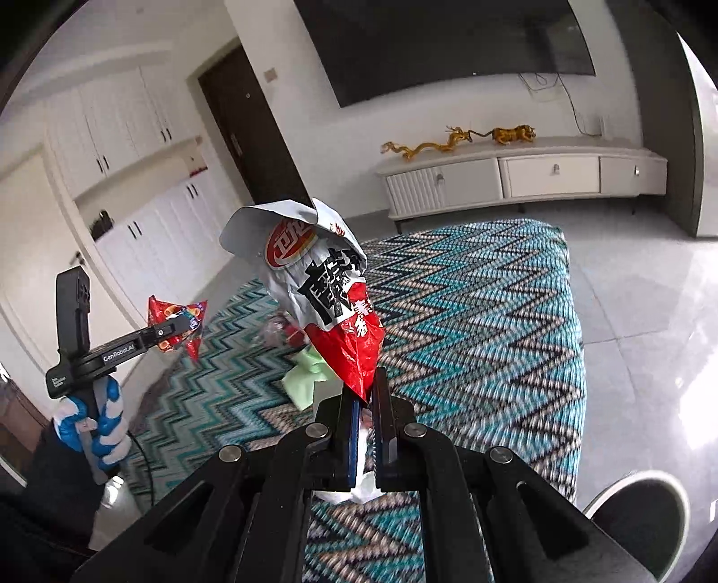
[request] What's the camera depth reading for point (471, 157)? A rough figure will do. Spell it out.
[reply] One hundred thirteen centimetres.
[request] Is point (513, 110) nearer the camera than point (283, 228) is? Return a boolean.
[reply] False
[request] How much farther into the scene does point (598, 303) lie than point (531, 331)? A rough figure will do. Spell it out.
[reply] Forty-eight centimetres.
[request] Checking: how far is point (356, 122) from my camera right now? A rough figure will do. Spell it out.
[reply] One hundred thirty-six centimetres.
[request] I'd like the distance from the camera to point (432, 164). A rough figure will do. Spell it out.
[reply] One hundred twenty centimetres.
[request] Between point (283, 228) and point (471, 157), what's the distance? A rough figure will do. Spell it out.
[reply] One hundred thirty-five centimetres.
